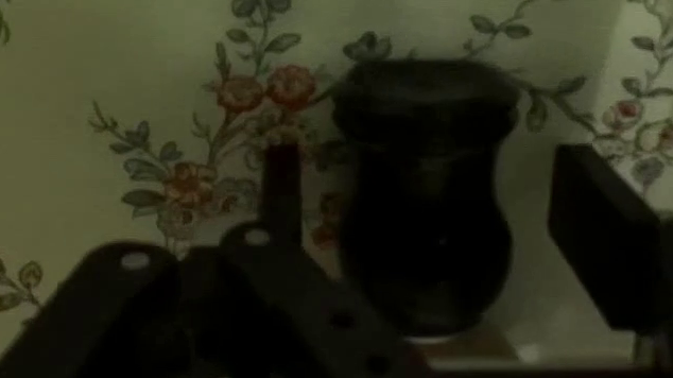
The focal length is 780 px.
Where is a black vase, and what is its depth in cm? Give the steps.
Pixel: (425, 202)
Endpoints: (425, 59), (425, 337)
Size in pixels = 337 - 59 = 278 px
Real size: about 5.9 cm
Distance = focal length * real size / size in pixels = 780 * 5.9 / 278 = 16.6 cm
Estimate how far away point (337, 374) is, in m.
0.085
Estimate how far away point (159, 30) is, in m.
0.157
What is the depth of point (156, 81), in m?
0.161
